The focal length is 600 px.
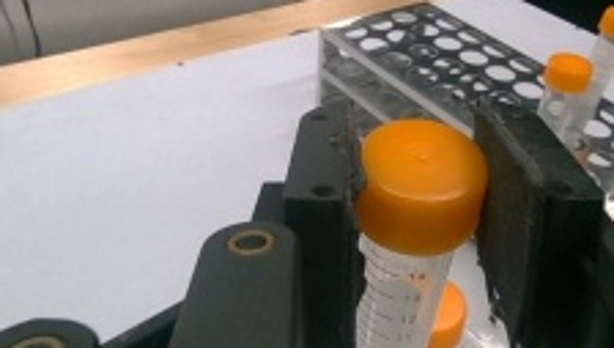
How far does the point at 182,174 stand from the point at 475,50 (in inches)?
8.27

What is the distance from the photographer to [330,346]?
3.33 inches

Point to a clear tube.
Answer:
(404, 267)

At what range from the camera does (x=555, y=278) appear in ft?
0.26

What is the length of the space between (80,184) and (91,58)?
0.21 m

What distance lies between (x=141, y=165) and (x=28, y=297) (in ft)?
0.37

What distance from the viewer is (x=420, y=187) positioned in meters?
0.10

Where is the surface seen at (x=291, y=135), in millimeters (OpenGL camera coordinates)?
(-10, 28, -431)

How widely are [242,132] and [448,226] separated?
13.52 inches

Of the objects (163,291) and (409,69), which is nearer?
(163,291)

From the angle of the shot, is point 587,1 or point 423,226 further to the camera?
point 587,1

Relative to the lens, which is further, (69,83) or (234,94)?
(69,83)

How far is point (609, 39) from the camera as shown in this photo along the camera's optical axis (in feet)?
1.02

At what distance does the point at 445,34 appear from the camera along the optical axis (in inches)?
15.98

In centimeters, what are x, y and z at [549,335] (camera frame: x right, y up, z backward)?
(3.4, -2.3, -8.2)

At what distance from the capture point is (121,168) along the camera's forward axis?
0.39 metres

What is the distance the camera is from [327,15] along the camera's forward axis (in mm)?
653

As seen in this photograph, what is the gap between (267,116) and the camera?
448 mm
